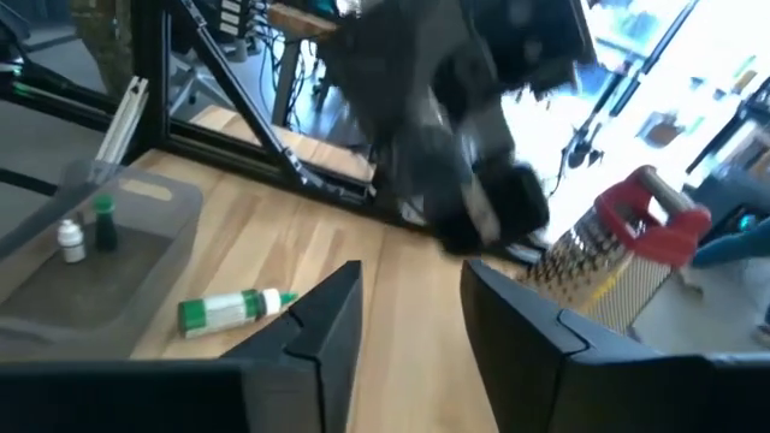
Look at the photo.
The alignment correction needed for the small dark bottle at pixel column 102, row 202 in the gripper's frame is 30.1 centimeters to the left and 7.6 centimeters down.
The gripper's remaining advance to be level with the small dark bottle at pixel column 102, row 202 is 28.3 centimeters.
